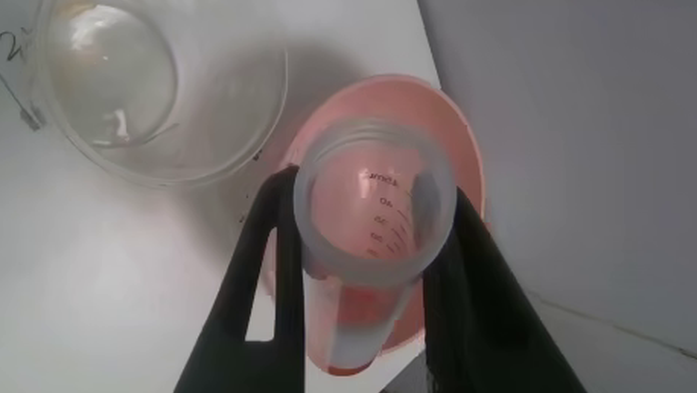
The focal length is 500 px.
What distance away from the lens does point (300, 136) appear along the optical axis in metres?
0.224

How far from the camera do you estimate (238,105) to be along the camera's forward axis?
0.910 ft

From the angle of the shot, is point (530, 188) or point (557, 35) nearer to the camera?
point (557, 35)

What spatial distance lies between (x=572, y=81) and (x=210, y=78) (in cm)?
20.9

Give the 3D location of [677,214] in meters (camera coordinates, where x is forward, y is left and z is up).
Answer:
(0.298, -0.192, -0.010)

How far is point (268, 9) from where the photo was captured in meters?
0.282

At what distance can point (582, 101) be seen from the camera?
30.2 cm

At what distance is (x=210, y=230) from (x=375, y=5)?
0.592 ft

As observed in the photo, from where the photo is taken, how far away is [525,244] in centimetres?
40.7

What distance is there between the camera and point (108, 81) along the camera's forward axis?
233 mm

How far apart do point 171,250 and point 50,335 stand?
0.071 m

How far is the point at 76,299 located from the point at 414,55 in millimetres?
265

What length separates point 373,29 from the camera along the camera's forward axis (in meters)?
0.330

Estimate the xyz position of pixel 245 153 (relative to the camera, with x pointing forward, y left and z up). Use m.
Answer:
(0.285, 0.060, 0.025)

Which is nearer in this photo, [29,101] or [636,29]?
[29,101]

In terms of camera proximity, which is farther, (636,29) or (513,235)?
(513,235)

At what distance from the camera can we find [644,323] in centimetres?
36.4
